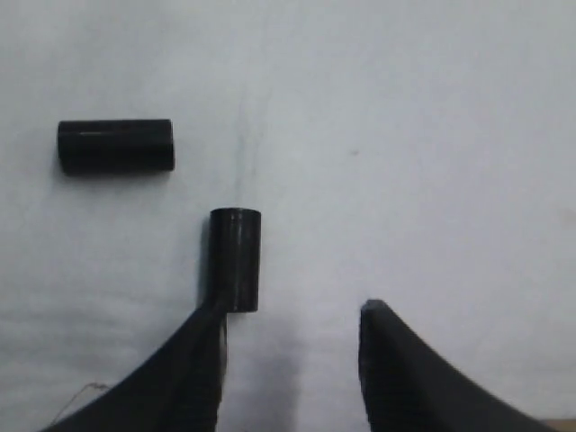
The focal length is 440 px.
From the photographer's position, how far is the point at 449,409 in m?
0.065

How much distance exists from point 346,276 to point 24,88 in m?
0.136

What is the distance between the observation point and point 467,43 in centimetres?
21.3

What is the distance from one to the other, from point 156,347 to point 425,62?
0.543 feet

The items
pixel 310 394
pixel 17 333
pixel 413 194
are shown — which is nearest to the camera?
pixel 17 333

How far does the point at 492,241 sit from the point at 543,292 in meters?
0.036

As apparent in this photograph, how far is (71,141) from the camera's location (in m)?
0.145

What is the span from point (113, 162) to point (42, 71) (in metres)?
0.041

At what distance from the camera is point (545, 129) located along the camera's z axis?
22.2 centimetres

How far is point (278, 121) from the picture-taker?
0.179 m

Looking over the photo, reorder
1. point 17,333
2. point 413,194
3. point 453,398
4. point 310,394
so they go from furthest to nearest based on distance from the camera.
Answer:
point 413,194
point 310,394
point 17,333
point 453,398

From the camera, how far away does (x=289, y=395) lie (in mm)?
168

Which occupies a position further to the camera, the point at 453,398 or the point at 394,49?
the point at 394,49

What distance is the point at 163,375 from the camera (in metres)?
0.074

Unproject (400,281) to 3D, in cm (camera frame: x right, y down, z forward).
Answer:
(4.5, 3.6, 18.8)

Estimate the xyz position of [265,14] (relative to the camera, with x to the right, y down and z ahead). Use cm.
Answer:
(-1.1, -7.5, 18.3)

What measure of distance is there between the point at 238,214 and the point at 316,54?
0.079m

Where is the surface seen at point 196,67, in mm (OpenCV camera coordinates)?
(-37, -50, 171)

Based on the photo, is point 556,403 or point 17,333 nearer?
point 17,333

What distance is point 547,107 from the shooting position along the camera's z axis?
224mm

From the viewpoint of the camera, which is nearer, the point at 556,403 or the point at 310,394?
the point at 310,394

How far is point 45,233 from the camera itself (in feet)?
0.488

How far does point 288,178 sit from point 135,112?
0.063 m
